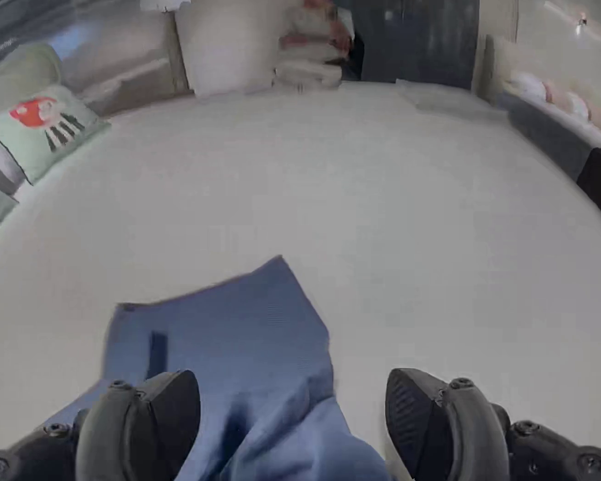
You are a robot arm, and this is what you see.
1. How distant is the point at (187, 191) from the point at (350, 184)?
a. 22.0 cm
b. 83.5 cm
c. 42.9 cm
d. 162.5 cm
a
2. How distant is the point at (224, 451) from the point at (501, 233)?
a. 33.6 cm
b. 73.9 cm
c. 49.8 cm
a
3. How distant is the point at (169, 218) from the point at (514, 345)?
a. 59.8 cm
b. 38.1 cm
b
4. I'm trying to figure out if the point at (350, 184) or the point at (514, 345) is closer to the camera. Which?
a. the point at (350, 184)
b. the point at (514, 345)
b
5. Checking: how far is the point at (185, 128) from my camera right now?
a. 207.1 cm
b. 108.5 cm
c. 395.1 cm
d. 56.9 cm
d
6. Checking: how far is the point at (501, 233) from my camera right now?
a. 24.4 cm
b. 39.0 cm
a
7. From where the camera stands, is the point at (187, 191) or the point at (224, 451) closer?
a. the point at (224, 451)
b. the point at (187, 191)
a
